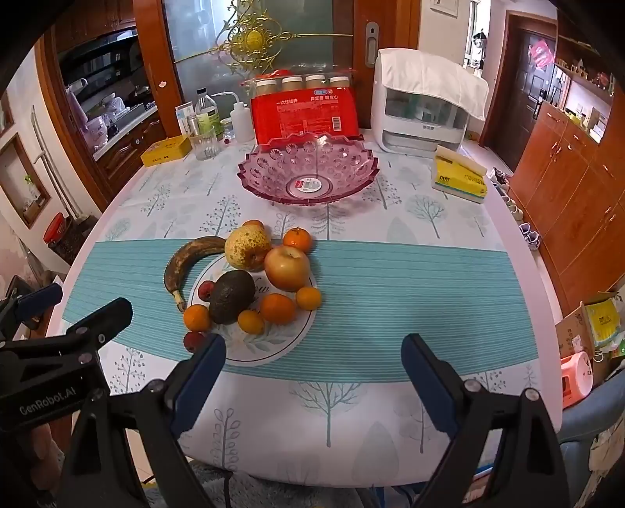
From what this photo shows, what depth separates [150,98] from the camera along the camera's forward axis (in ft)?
4.348

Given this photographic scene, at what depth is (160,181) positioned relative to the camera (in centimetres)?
56.2

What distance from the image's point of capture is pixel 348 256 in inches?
15.17

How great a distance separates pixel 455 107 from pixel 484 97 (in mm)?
93

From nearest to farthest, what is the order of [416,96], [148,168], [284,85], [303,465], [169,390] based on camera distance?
[169,390] → [303,465] → [416,96] → [284,85] → [148,168]

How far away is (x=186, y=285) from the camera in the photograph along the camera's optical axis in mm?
362

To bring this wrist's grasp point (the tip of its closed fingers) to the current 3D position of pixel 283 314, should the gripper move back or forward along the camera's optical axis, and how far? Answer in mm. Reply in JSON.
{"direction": "forward", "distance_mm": 171}

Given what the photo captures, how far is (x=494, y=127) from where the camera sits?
77.39 inches

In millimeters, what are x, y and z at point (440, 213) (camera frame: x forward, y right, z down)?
(440, 266, -116)

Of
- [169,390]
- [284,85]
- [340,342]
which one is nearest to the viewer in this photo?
[169,390]

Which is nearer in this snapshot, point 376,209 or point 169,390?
point 169,390

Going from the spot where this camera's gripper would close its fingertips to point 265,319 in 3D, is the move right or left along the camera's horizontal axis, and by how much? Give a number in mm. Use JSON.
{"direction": "left", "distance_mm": 66}

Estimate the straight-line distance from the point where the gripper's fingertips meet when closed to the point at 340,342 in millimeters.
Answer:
191

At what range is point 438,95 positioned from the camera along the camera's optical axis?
1.256 ft

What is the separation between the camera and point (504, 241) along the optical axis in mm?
396

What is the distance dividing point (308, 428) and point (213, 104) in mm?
853

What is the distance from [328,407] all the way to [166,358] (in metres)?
0.244

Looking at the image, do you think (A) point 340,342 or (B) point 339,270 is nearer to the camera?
(A) point 340,342

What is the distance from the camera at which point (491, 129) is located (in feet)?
6.527

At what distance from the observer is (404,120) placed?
476 millimetres

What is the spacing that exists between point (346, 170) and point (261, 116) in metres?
0.275

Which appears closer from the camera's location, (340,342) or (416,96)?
(340,342)

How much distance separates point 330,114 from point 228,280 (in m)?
0.515

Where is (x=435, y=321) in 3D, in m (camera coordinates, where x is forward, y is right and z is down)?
(0.315, 0.181, 0.077)

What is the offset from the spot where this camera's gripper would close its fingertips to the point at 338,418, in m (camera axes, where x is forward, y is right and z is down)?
(0.120, 0.030, 0.146)

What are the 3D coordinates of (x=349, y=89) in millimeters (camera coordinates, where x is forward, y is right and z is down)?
(509, 97, -486)

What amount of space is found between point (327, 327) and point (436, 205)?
0.359 metres
